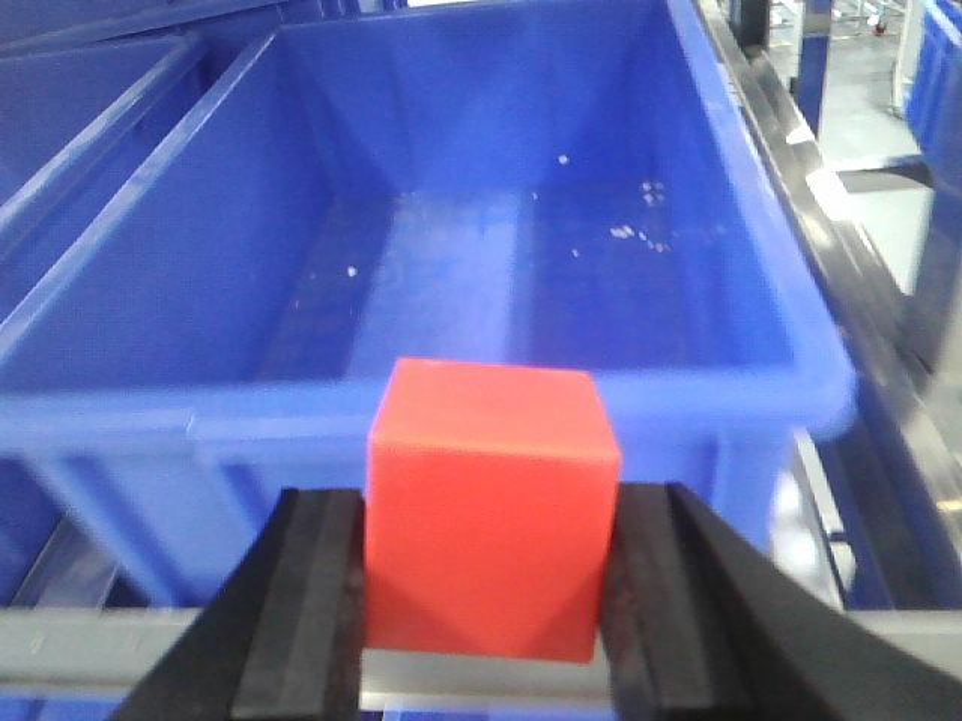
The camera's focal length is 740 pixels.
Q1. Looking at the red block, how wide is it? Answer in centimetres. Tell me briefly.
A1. Somewhere near 3.3 cm.

